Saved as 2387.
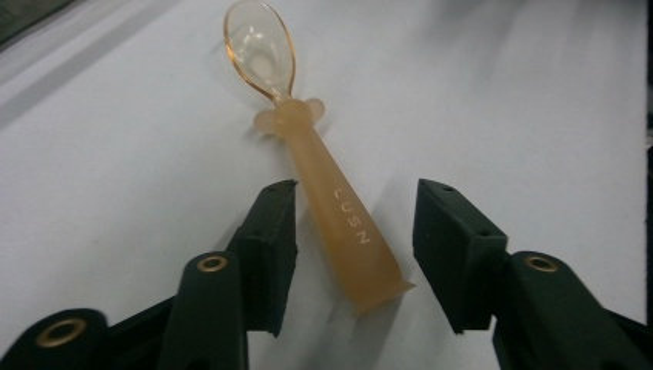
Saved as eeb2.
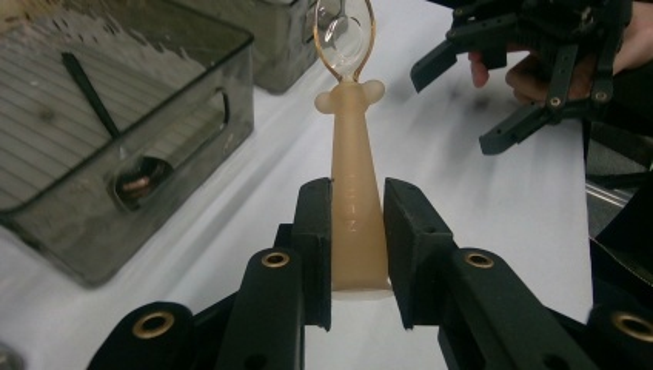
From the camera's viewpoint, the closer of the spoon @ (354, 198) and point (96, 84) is the spoon @ (354, 198).
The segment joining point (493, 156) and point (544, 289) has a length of 11.3 centimeters.
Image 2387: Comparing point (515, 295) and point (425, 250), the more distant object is point (425, 250).
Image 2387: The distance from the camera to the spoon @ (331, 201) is 10.3 centimeters.
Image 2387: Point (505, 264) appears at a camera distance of 6.7 centimeters.
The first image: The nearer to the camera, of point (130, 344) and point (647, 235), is point (130, 344).
